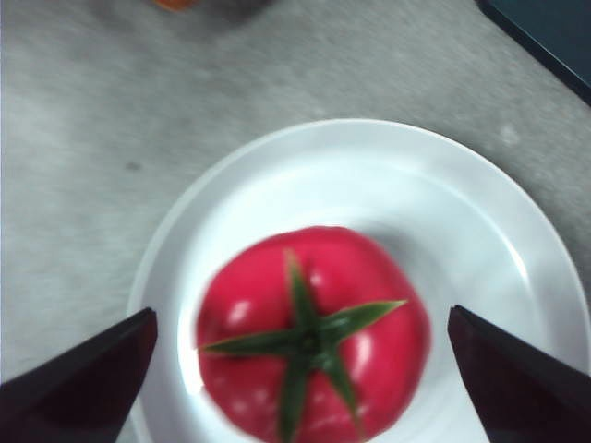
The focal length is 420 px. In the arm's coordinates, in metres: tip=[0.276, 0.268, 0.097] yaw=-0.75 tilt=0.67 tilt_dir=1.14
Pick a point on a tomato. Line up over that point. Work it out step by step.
Tomato: at (290, 380)
Where the gripper would land: (306, 320)
Error right in the picture ≈ -0.005 m
Error up in the picture ≈ -0.017 m
Picture right, in the arm's axes = (cos(yaw), sin(yaw)) = (cos(-0.75), sin(-0.75)) = (0.732, -0.682)
Picture up, in the arm's axes = (-sin(yaw), cos(yaw)) = (0.682, 0.732)
Move = error right × picture right + error up × picture up = -0.005 × (0.732, -0.682) + (-0.017) × (0.682, 0.732) = (-0.015, -0.009) m
Goal = tip + move = (0.276, 0.268) + (-0.015, -0.009) = (0.261, 0.259) m
Length of the move = √((-0.015)² + (-0.009)²) = 0.017 m
Lined up before the move (within 0.02 m)? 0.017 < 0.02, so yes
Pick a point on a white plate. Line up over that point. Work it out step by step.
White plate: at (475, 245)
Where the gripper would land: (306, 320)
Error right in the picture ≈ 0.058 m
Error up in the picture ≈ 0.033 m
Picture right, in the arm's axes = (cos(yaw), sin(yaw)) = (cos(-0.75), sin(-0.75)) = (0.732, -0.682)
Picture up, in the arm's axes = (-sin(yaw), cos(yaw)) = (0.682, 0.732)
Move = error right × picture right + error up × picture up = 0.058 × (0.732, -0.682) + 0.033 × (0.682, 0.732) = (0.065, -0.015) m
Goal = tip + move = (0.276, 0.268) + (0.065, -0.015) = (0.341, 0.253) m
Length of the move = √(0.065² + (-0.015)²) = 0.067 m
Lined up before the move (within 0.02 m)? 0.067 ≥ 0.02, so no
